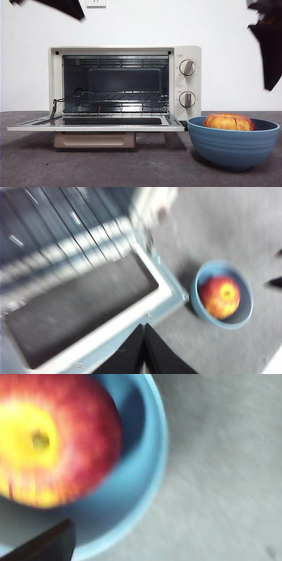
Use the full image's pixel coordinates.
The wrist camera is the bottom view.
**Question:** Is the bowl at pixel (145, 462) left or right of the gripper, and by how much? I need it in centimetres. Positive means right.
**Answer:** -2.3

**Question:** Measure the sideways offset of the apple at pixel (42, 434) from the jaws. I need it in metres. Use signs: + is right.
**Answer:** -0.067

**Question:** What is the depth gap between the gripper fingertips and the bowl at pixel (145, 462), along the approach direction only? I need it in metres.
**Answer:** 0.071

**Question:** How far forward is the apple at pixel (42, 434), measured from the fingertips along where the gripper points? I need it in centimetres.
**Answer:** 4.9

